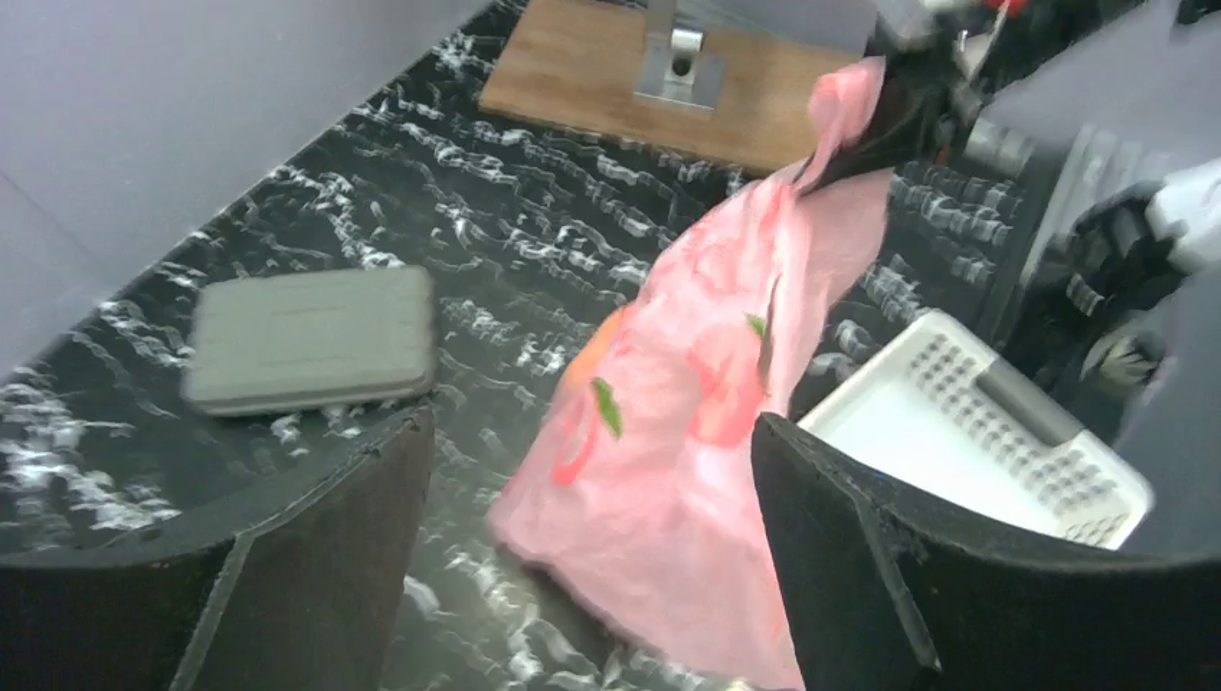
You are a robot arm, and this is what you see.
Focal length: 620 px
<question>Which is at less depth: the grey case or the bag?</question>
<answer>the bag</answer>
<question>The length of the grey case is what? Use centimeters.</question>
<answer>19.8 centimetres</answer>
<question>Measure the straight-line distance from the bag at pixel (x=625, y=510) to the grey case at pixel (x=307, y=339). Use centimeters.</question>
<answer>34.7 centimetres</answer>
